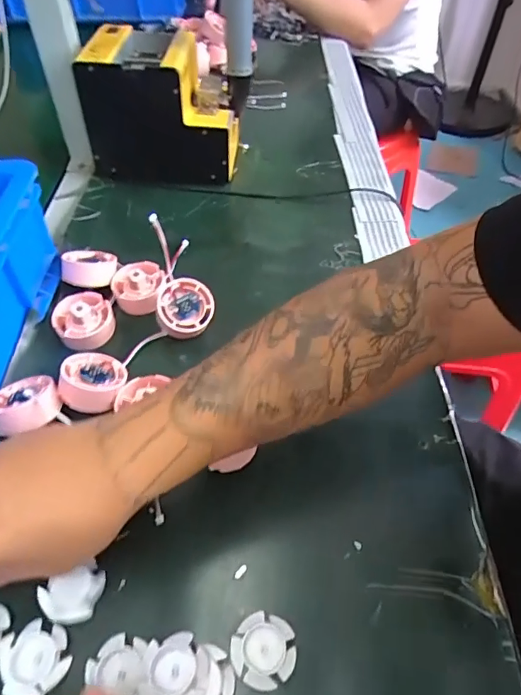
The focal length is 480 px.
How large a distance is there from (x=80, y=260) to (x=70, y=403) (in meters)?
0.176

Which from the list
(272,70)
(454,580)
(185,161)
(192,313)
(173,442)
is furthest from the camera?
(272,70)

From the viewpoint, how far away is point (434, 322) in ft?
1.032

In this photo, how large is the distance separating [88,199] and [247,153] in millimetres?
235

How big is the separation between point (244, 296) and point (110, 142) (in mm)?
283

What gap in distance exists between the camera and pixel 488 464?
47.6 centimetres

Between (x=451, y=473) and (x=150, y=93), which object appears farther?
(x=150, y=93)

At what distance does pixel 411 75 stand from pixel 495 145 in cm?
106.1

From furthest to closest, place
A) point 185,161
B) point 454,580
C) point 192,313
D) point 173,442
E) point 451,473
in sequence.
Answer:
point 185,161 > point 192,313 > point 451,473 > point 454,580 > point 173,442

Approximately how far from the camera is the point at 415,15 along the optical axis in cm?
107.7

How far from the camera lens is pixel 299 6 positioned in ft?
3.537

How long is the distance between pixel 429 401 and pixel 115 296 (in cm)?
32.2

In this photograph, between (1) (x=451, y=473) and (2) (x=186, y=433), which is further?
(1) (x=451, y=473)

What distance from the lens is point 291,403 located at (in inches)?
11.79

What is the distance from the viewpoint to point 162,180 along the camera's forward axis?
0.645m

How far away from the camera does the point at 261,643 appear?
1.026 feet

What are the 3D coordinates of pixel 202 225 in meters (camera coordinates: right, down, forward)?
(-0.071, -0.151, 0.595)

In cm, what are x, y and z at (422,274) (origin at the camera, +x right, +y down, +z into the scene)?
(10.4, -4.7, 30.7)

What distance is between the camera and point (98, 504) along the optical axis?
269mm

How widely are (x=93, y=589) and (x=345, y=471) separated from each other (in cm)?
22.1

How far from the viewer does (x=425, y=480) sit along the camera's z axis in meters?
0.401

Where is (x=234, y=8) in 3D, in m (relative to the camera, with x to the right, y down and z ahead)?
(-0.033, -0.432, 0.612)
